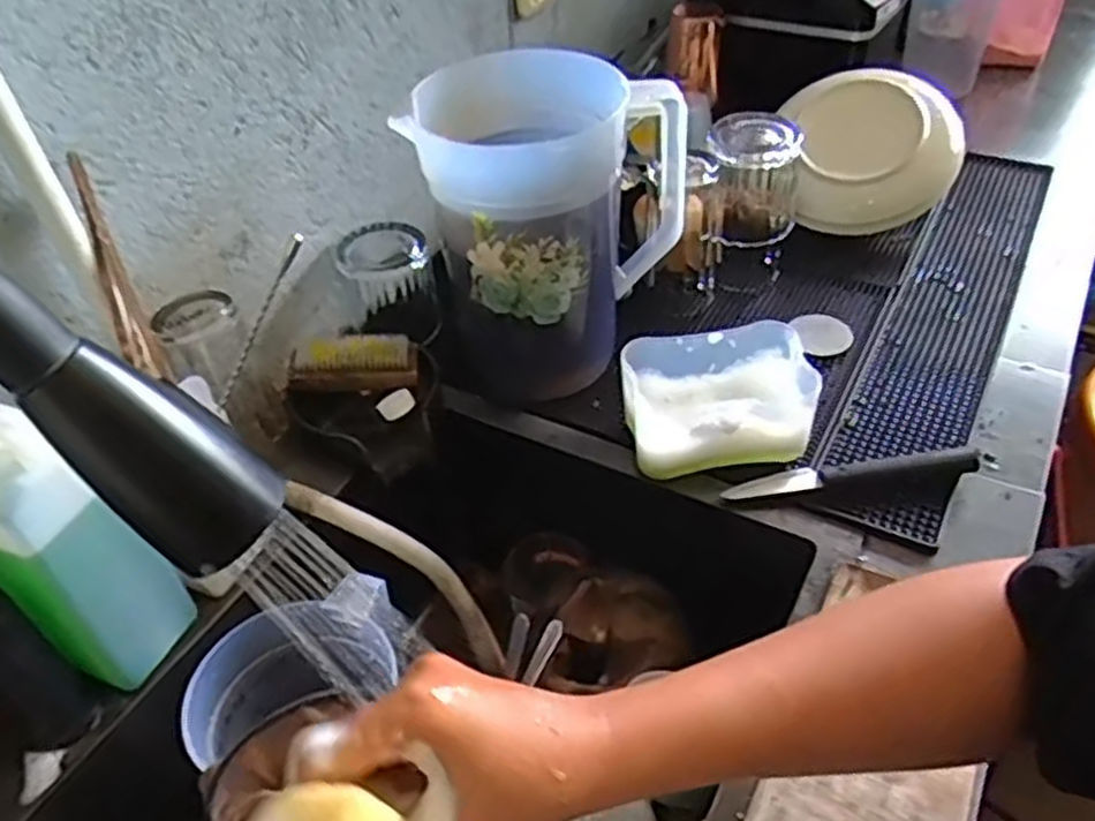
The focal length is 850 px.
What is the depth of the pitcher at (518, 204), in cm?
69.6
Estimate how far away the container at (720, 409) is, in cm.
66.7
